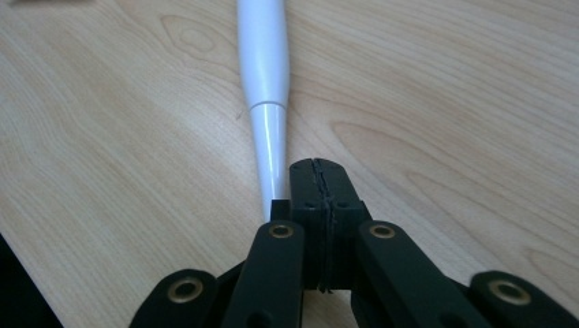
Question: Can you tell how far pixel (378, 201) is from the camera? I need it in centimetres. Leave out the unit.
Answer: 12.1

Question: what depth is pixel (470, 227) at
I need it in centimetres. Leave out the unit.
Answer: 11.4

Question: How far is pixel (530, 248) to pixel (470, 227)? I need it in centimetres. Leave out the unit.
Answer: 2.1

Question: I need to know which is nearer the camera, pixel (351, 59) or pixel (530, 248).
Answer: pixel (530, 248)

Question: What's the depth to pixel (422, 126)? I need it in centimetres. Leave out the unit.
Answer: 13.3

Question: i need the depth for pixel (406, 84)
I need it in centimetres. Leave out the unit.
Answer: 14.3

Question: Range to pixel (478, 145)? I need it in centimetres. Leave out the unit.
Answer: 12.7

Question: What's the as-the-crow-flies distance from pixel (422, 126) to pixel (351, 59)? I need it in centimetres. Leave out the unit.
Answer: 5.0

